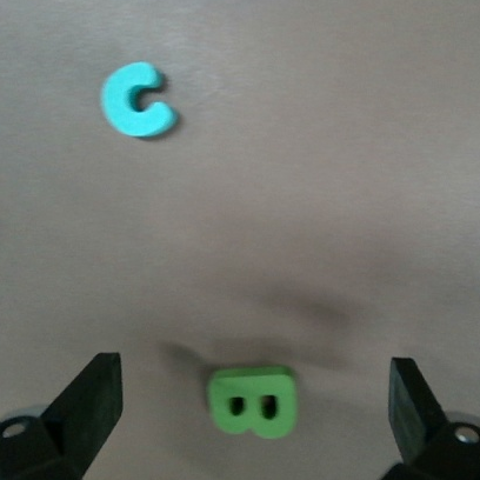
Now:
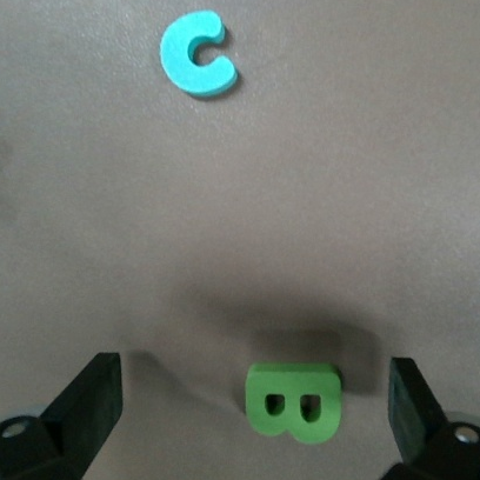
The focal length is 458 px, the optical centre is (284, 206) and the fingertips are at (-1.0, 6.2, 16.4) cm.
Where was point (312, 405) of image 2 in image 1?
[271, 404]
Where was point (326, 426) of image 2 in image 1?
[284, 422]
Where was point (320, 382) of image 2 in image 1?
[276, 384]
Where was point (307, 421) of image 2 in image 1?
[267, 419]
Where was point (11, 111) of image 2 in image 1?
out of view
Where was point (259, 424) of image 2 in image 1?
[224, 424]
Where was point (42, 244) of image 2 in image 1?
[23, 278]
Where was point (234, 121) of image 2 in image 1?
[178, 156]
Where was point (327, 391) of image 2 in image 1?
[283, 391]
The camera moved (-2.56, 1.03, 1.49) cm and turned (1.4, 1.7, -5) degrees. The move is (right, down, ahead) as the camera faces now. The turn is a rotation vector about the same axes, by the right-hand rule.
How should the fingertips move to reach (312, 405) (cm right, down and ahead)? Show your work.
In image 1: (271, 404)
Lens distortion: small
Without the rotation = (271, 404) rotated by (-1.4, -1.7, 5) degrees = (239, 415)
Parallax in x = 239 − 312 = -73 px
Pixels from centre = 239 − 284 = -45 px
Depth = (focal length × move right − pixels from centre × move ahead) ÷ parallax = (458 × (-2.56) − (-45) × 1.49) ÷ (-73) = (-1172.48 − (-67.05)) ÷ (-73) = -1105.43 ÷ (-73) = 15.1 cm
Right of the camera = (x − centre x) × depth ÷ focal length = (312 − 284) × 15.1 ÷ 458 = 0.9 cm
Down from the camera = (y − centre y) × depth ÷ focal length = (405 − 206) × 15.1 ÷ 458 = 6.6 cm
Offset = (right, down, depth) − fingertips = (0.9, 6.6, 15.1) − (-1.0, 6.2, 16.4) = (1.9, 0.4, -1.3) cm
Is that point where the fingertips would close? yes
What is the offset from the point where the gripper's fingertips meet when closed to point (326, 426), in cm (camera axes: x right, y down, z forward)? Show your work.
In image 1: (284, 422)
Lens distortion: small
Without the rotation = (284, 422) rotated by (-1.4, -1.7, 5) degrees = (251, 435)
Parallax in x = 251 − 326 = -75 px
Pixels from centre = 251 − 284 = -33 px
Depth = (focal length × move right − pixels from centre × move ahead) ÷ parallax = (458 × (-2.56) − (-33) × 1.49) ÷ (-75) = (-1172.48 − (-49.17)) ÷ (-75) = -1123.31 ÷ (-75) = 15.0 cm
Right of the camera = (x − centre x) × depth ÷ focal length = (326 − 284) × 15.0 ÷ 458 = 1.4 cm
Down from the camera = (y − centre y) × depth ÷ focal length = (426 − 206) × 15.0 ÷ 458 = 7.2 cm
Offset = (right, down, depth) − fingertips = (1.4, 7.2, 15.0) − (-1.0, 6.2, 16.4) = (2.4, 1.0, -1.4) cm
Is that point where the fingertips would close? maybe
